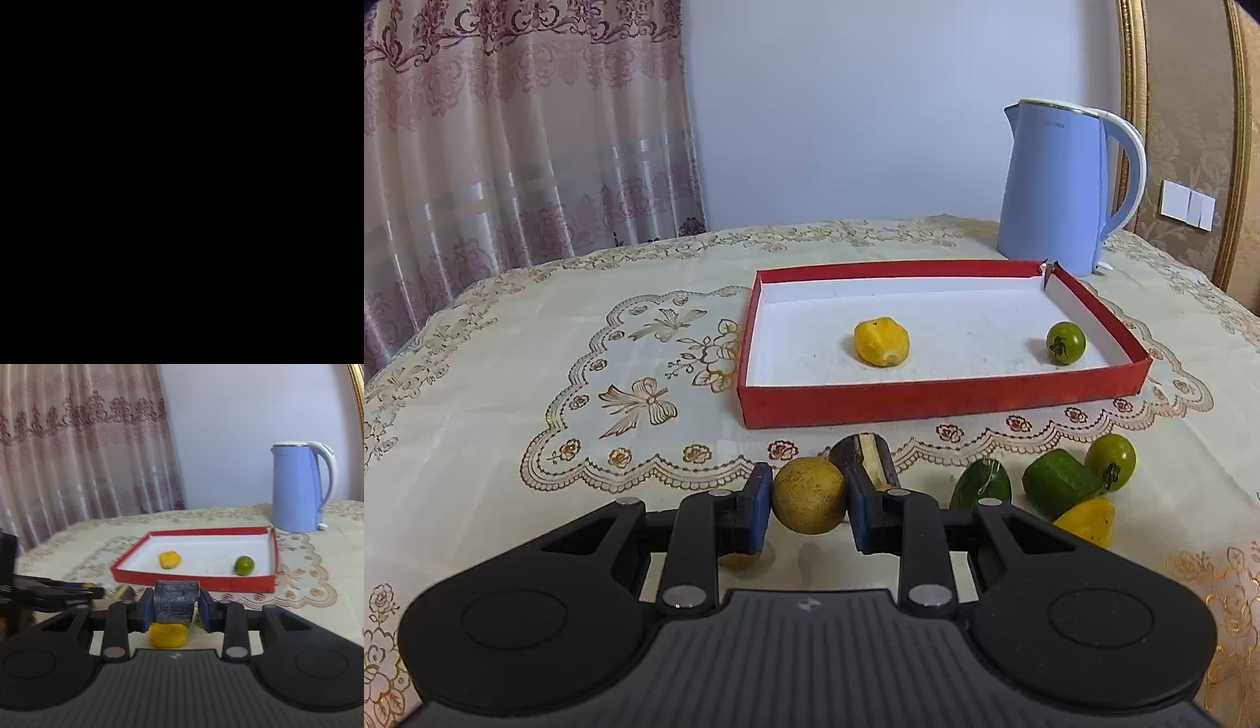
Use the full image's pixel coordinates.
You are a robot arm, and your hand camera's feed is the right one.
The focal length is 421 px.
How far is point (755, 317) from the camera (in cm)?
34.6
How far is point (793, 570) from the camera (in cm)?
18.4
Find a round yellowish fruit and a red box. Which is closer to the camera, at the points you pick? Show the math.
Round yellowish fruit: at (810, 496), depth: about 13.1 cm
Red box: at (941, 401), depth: about 25.6 cm
Compare the depths: 13.1 < 25.6
Closer to the camera: round yellowish fruit
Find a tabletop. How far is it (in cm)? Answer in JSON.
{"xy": [533, 348], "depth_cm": 37.2}
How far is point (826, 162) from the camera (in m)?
1.14
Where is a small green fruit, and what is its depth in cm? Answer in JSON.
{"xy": [1066, 343], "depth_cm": 28.8}
